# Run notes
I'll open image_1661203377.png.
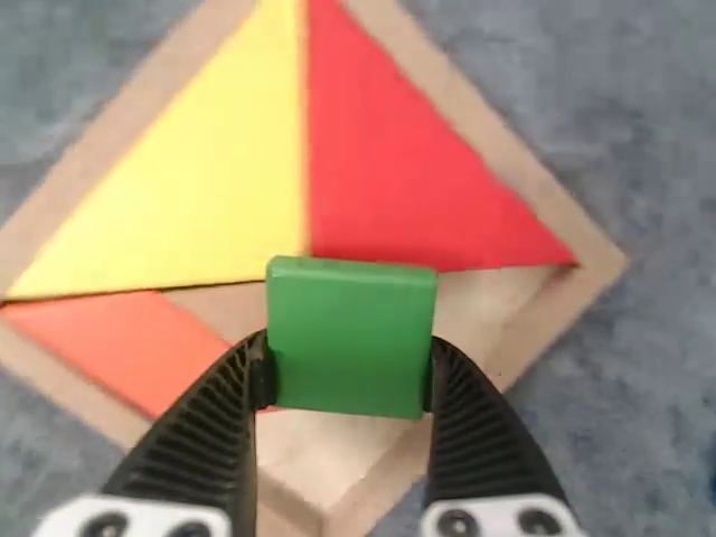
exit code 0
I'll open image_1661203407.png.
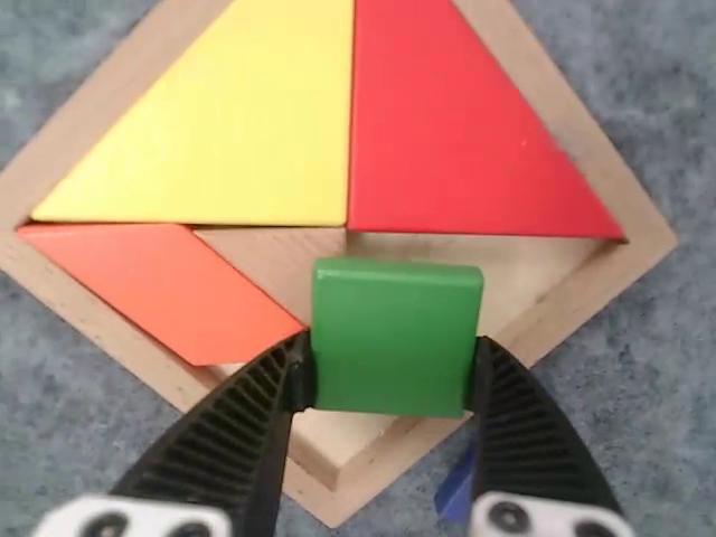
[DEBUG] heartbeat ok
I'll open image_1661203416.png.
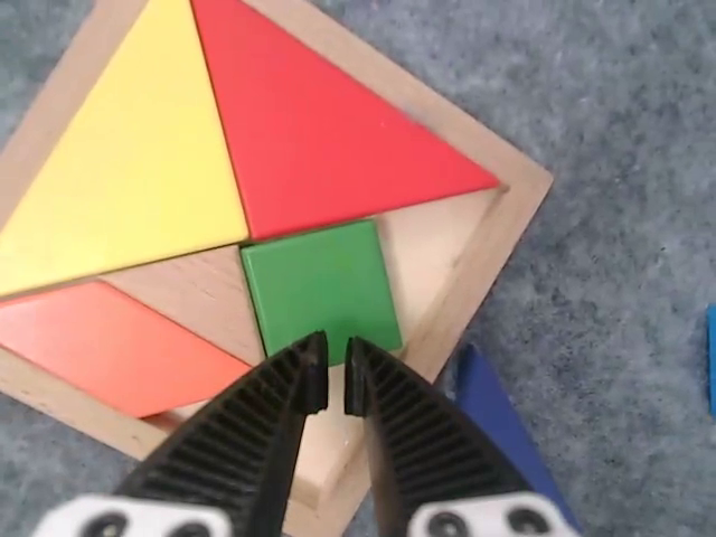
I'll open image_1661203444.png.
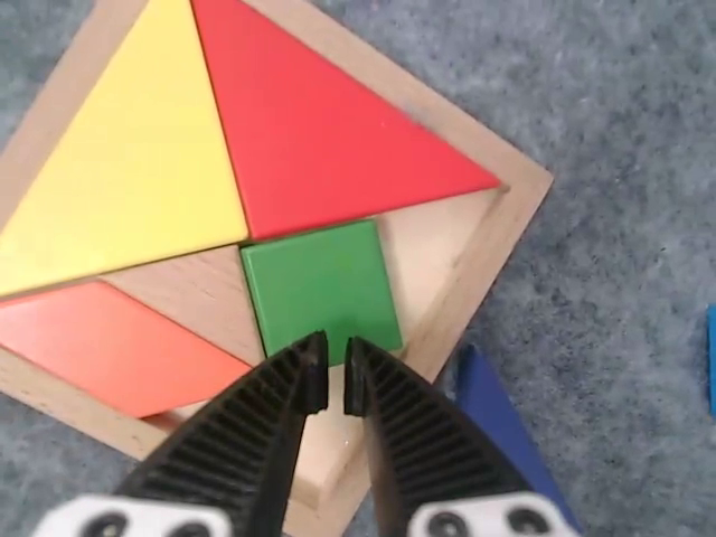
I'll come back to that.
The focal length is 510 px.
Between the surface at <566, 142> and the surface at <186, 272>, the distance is 4.5 inches.
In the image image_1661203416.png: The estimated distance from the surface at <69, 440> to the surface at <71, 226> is 2.2 inches.
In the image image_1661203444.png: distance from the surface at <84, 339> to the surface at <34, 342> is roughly 0.5 inches
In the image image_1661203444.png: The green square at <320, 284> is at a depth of 5.1 inches.
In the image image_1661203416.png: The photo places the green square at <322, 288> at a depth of 5.1 inches.
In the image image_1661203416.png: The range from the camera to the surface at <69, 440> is 5.2 inches.
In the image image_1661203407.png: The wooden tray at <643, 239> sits 5.0 inches from the camera.
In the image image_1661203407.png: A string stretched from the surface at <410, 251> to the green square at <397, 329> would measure 1.1 inches.
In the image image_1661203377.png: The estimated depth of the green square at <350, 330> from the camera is 4.3 inches.
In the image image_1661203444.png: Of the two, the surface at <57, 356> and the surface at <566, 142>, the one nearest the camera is the surface at <57, 356>.
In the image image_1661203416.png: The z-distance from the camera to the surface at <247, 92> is 5.0 inches.
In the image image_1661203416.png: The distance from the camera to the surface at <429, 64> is 5.6 inches.
